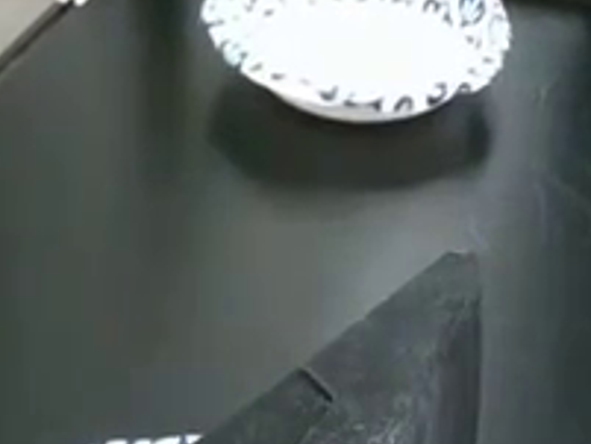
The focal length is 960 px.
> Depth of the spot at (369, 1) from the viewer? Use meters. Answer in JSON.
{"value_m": 0.638}
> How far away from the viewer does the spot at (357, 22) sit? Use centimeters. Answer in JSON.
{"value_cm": 63.0}
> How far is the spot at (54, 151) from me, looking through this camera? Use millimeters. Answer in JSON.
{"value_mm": 546}
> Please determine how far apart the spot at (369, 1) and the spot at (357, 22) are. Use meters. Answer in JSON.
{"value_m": 0.019}
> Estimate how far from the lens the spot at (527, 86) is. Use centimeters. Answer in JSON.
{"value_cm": 58.8}
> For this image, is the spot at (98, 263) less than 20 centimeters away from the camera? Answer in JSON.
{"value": false}
